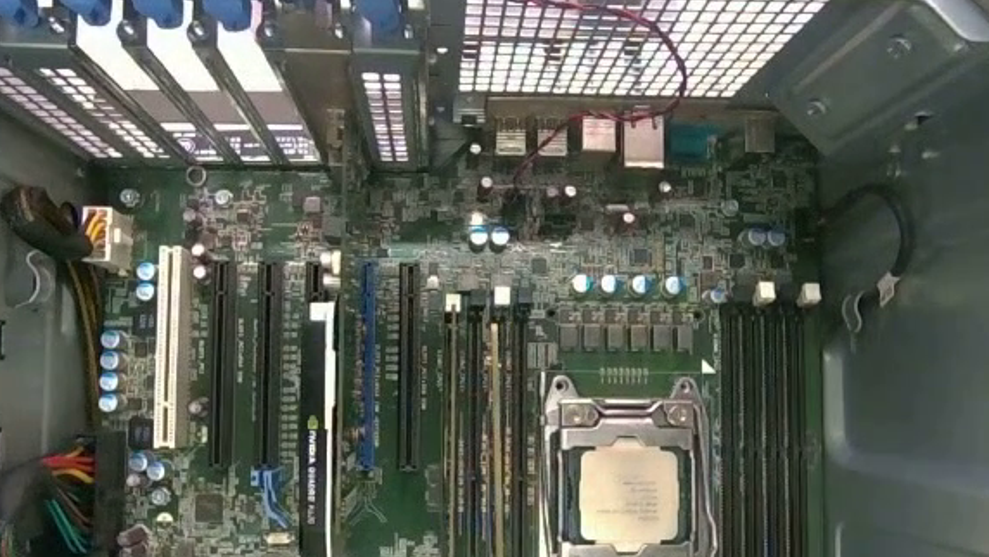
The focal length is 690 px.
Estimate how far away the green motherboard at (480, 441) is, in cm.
30.3
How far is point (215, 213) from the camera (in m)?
0.305
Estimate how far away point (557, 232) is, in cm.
30.8
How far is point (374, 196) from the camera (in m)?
0.307
